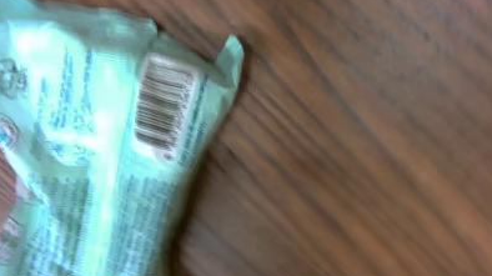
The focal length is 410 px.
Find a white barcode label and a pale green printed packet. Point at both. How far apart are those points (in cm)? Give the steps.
White barcode label: at (170, 80), depth: about 11.7 cm
Pale green printed packet: at (106, 101), depth: about 11.7 cm
Gap in the image plane: about 1.9 cm
Depth gap = 11.7 - 11.7 = 0.0 cm
Distance = sqrt(gap in the image plane^2 + depth gap^2) = sqrt(1.9^2 + 0.0^2) = 1.9 cm
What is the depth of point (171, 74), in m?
0.117
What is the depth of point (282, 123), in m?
0.140
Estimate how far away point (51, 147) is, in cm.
12.3
